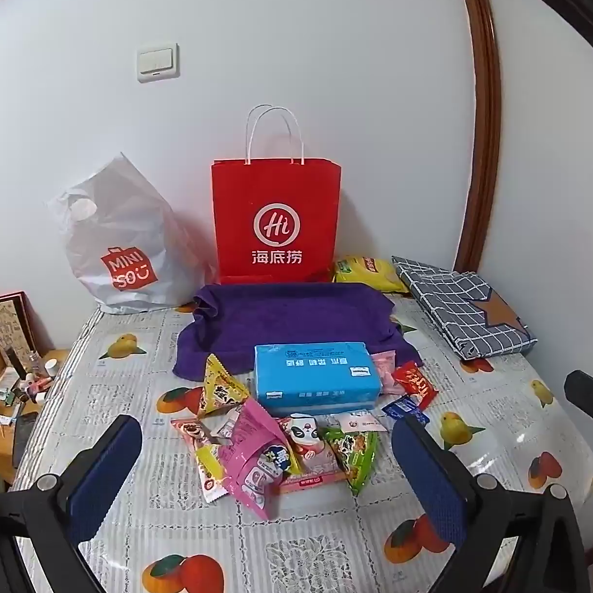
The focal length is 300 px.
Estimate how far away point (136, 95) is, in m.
0.431
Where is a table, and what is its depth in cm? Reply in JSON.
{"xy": [321, 554], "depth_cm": 23.4}
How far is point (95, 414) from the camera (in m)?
0.366
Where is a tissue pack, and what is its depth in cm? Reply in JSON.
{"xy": [315, 378], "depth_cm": 35.5}
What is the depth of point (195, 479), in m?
0.302
